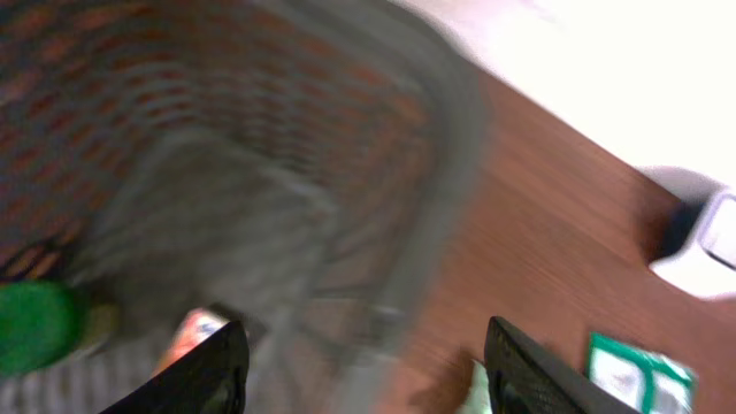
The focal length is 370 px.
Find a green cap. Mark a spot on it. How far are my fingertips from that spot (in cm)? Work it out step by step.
Where the fingertips would meet: at (365, 339), depth ≈ 9.5 cm
Green cap: at (41, 309), depth ≈ 27.7 cm
Ahead = object depth - fingertip depth = 27.7 - 9.5 = 18.2 cm
Right of the fingertips ≈ -24.5 cm
Down from the fingertips ≈ 4.3 cm
Total distance = √(ahead² + right² + down²) = √(18.2² + (-24.5)² + 4.3²) = 30.8 cm
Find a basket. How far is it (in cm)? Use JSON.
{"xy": [242, 137], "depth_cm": 41.1}
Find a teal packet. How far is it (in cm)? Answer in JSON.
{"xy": [650, 381], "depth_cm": 46.5}
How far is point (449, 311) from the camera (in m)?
0.46
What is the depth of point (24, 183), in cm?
28.5
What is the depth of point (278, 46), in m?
0.26
